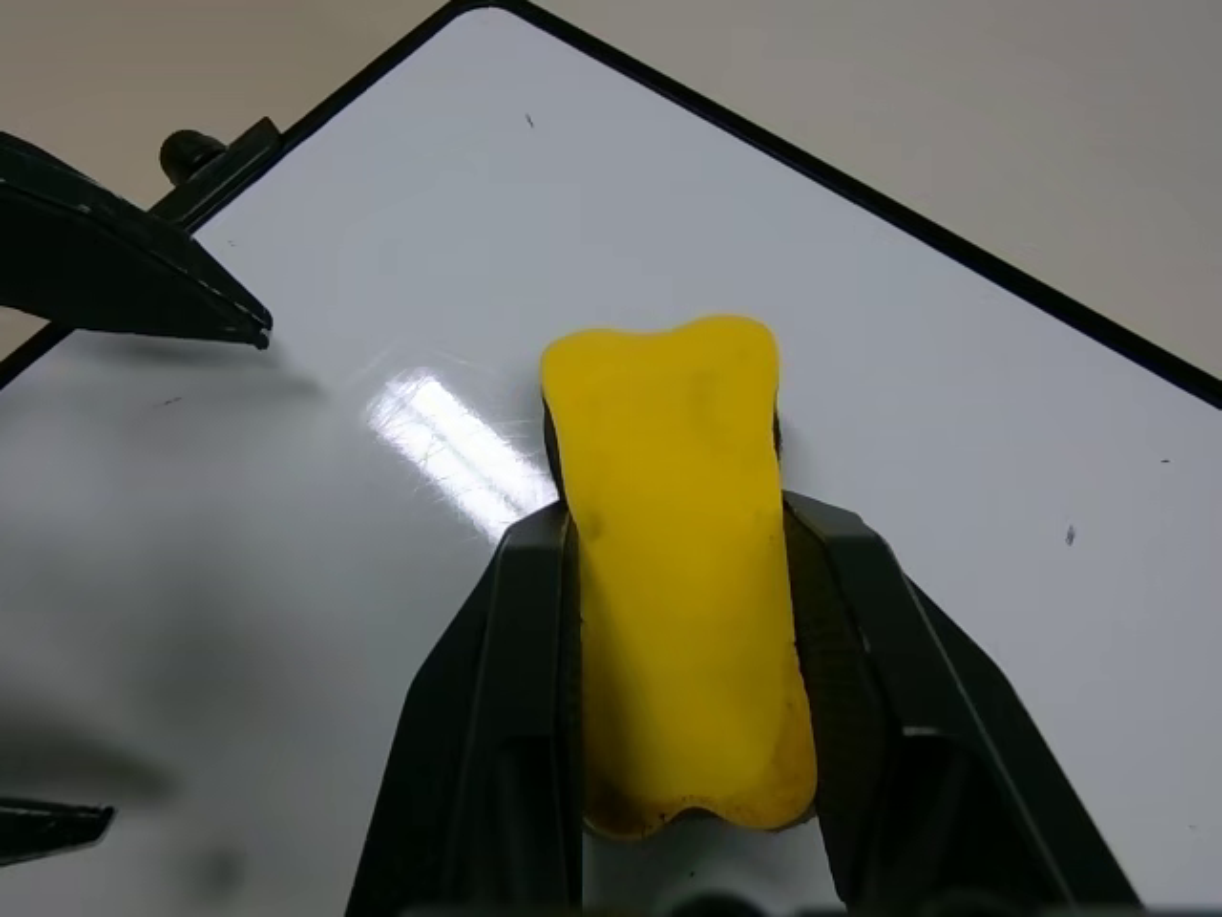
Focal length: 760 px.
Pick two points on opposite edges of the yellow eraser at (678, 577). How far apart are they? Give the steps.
Real size ≈ 6.3 cm
Edges: (656, 332), (700, 809)
Size in the image = √((700 - 656)² + (809 - 332)²) = 479 px
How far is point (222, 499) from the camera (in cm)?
12.3
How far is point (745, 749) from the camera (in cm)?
8.7
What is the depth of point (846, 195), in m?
0.136
